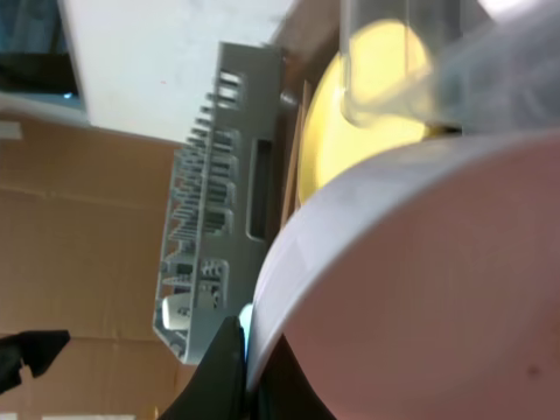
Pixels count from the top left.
less depth (the spot at (x=264, y=149) vs the spot at (x=508, y=146)): the spot at (x=508, y=146)
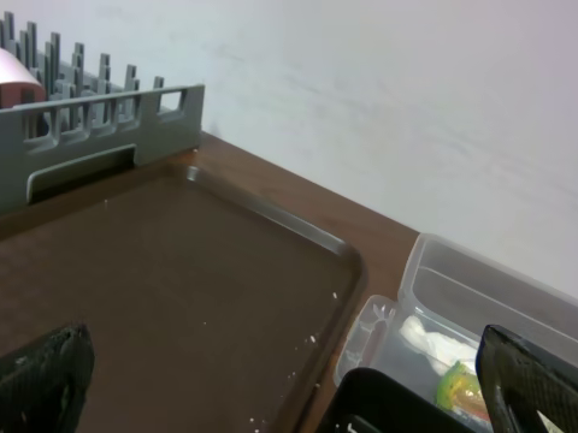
less depth (the spot at (x=129, y=220) vs the spot at (x=143, y=165)): the spot at (x=129, y=220)
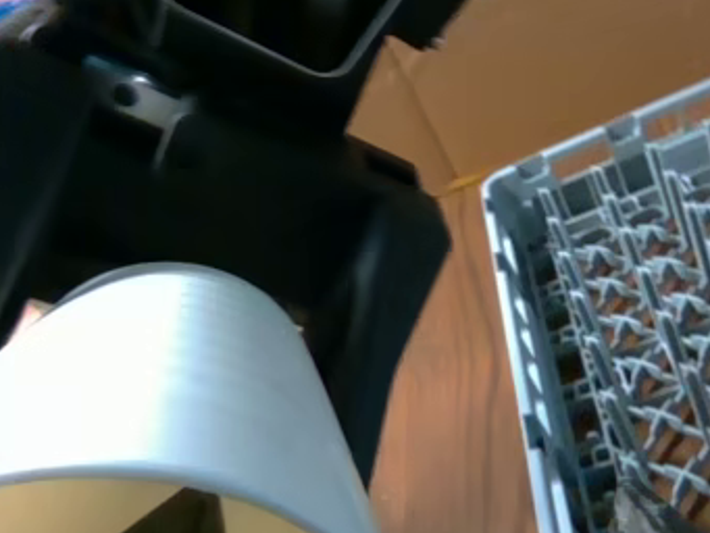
less depth (the spot at (x=469, y=434) vs the spot at (x=500, y=17)): the spot at (x=469, y=434)
